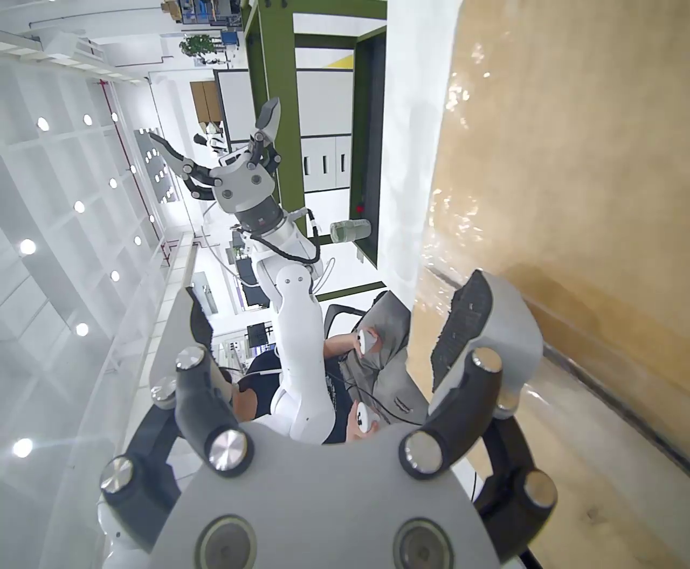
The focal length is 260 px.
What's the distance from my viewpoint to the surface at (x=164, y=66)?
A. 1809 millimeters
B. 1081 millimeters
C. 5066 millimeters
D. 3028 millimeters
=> C
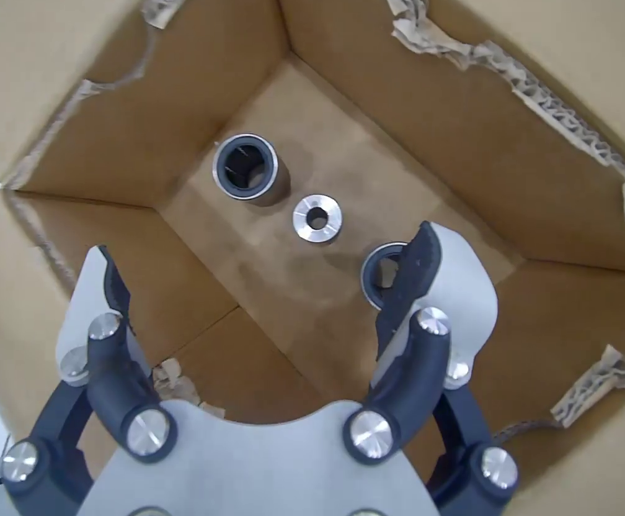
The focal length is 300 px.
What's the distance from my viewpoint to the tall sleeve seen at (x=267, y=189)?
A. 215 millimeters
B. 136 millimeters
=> A
